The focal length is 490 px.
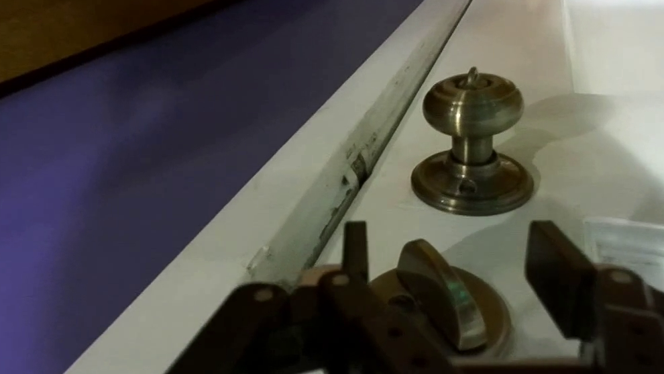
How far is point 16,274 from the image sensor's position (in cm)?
25.9

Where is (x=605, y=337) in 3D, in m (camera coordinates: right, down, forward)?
(0.052, 0.029, 0.090)

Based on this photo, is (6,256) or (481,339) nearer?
(481,339)

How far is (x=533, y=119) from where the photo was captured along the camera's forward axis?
0.362m

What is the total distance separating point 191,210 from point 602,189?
23.9 cm

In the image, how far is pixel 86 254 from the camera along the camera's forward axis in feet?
0.879

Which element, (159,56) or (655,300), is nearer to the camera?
(655,300)

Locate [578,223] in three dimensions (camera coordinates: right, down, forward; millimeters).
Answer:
(129, 19, 251)

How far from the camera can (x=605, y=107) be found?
370mm

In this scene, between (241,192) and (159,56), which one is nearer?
(241,192)

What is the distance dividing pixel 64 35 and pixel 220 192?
0.336 m

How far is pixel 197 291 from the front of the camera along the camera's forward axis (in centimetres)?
20.1

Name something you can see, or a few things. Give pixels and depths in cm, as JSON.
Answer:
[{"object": "top lock", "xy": [445, 301], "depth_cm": 18.1}, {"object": "round knob", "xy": [473, 109], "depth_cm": 25.0}]

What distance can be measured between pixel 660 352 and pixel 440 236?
16.5 cm

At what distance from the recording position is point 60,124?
1.379 feet

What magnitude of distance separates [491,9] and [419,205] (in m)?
0.516

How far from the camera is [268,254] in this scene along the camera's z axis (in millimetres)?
220

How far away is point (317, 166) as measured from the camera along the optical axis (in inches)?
11.06
